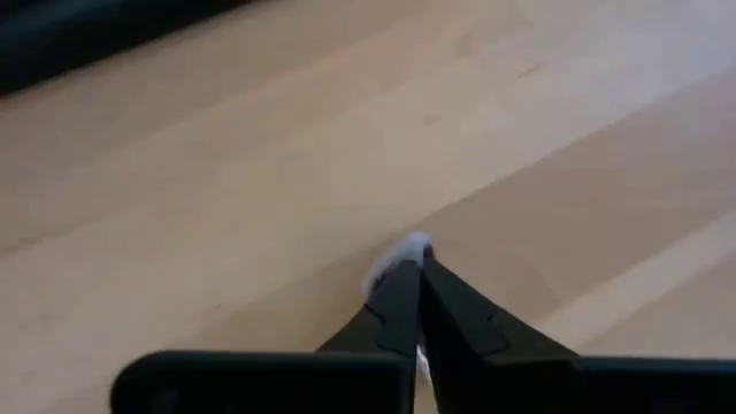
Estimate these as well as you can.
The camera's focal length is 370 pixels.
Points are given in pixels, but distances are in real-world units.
Q1. Measure the straight-line distance from the spot at pixel (38, 355) to the spot at pixel (424, 397).
A1. 11.9 centimeters

Q2. How far does the spot at pixel (424, 397) lie from the point of view of this shot?
A2. 11.4 centimeters

Q3. Which is farther out, the spot at pixel (174, 113) or the spot at pixel (342, 337)?
A3. the spot at pixel (174, 113)

Q4. So how far away from us is the spot at pixel (38, 355) in this picture?
A4. 11.3 centimeters

Q5. Tell me the distance from the viewpoint to the spot at pixel (340, 368).
A5. 3.4 centimeters

Q6. How far is the spot at pixel (142, 351) from me, looking through this camera?
A6. 11.4 centimeters

Q7. please estimate depth for the spot at pixel (160, 236)
A7. 12.0 centimeters

Q8. Not the pixel distance, the real one: how far is the spot at pixel (160, 236) from the spot at pixel (340, 368)?
A8. 10.8 centimeters

